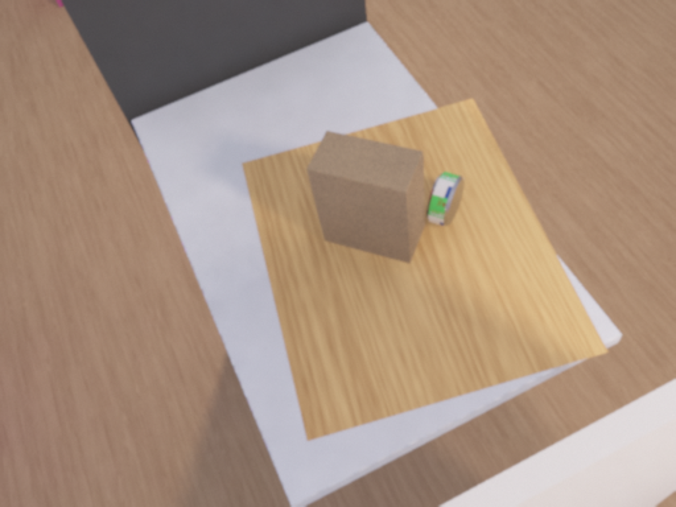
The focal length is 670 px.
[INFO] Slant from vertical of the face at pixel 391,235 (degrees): 0
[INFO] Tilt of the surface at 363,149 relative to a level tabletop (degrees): 0
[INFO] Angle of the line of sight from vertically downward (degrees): 33
